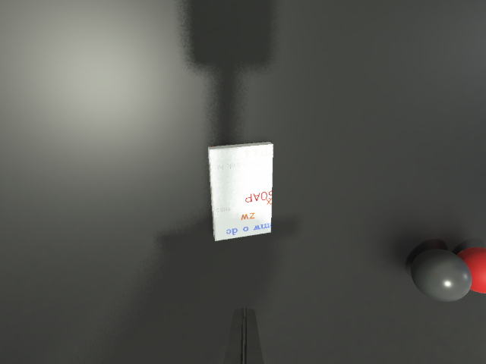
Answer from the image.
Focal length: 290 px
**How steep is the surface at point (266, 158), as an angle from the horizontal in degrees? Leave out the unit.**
0

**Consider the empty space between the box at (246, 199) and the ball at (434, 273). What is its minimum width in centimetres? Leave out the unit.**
13.8

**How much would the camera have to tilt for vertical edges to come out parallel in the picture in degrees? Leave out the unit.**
63

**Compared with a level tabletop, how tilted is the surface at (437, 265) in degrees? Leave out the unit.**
78

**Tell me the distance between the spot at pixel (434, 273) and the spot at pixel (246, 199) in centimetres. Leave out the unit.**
16.9

